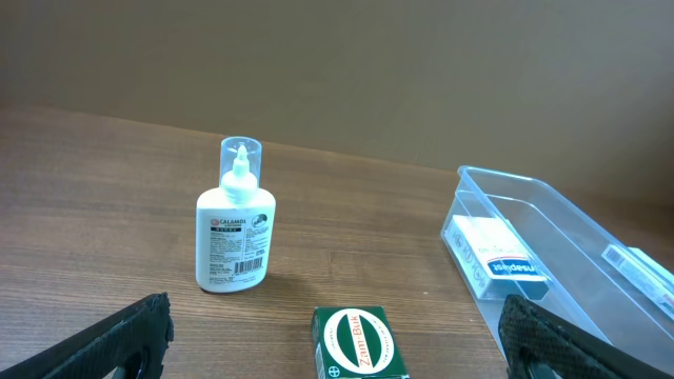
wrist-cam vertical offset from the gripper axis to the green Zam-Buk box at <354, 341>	148 mm down
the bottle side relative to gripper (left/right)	left
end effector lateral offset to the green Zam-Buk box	14 mm to the right
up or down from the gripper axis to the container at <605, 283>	down
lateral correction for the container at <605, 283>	280 mm to the right
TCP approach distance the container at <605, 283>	205 mm
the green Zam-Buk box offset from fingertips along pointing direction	114 mm
